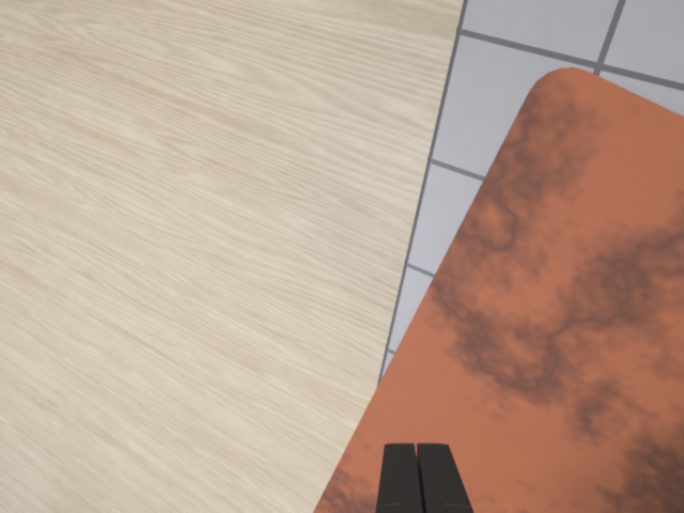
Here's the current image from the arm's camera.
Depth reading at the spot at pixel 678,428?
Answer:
Somewhere near 23.1cm.
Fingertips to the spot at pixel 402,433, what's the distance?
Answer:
Approximately 20.1cm.
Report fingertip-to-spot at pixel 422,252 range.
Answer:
Close to 15.1cm.
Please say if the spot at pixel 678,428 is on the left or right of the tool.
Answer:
Right, no doubt.
